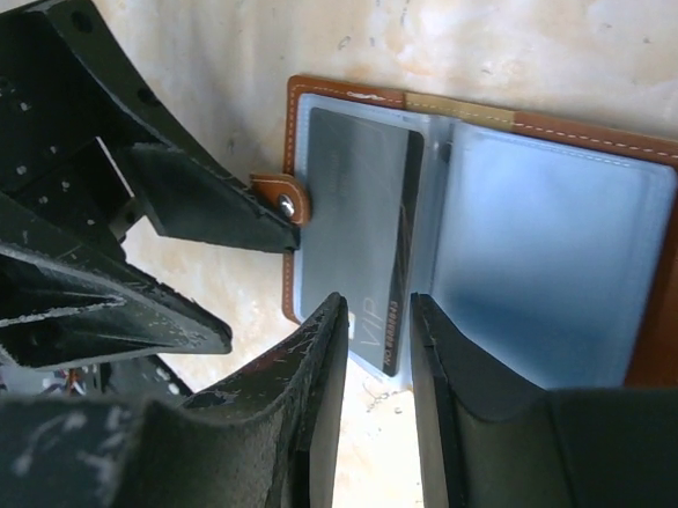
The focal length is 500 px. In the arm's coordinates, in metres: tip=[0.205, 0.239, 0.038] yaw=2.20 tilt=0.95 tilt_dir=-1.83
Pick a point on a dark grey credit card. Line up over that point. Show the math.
Dark grey credit card: at (363, 152)
Going straight down, the gripper lands at: (434, 283)
Error right in the image ≈ -0.022 m
Error up in the image ≈ 0.043 m
Image right, in the arm's axes = (cos(yaw), sin(yaw)) = (cos(2.20), sin(2.20)) = (-0.589, 0.808)
Image up, in the arm's axes = (-sin(yaw), cos(yaw)) = (-0.808, -0.589)
Move = error right × image right + error up × image up = -0.022 × (-0.589, 0.808) + 0.043 × (-0.808, -0.589) = (-0.022, -0.043) m
Goal = tip + move = (0.205, 0.239) + (-0.022, -0.043) = (0.183, 0.196) m
Distance to move = √((-0.022)² + (-0.043)²) = 0.048 m
Lined up to begin with (within 0.02 m)? 0.048 ≥ 0.02, so no
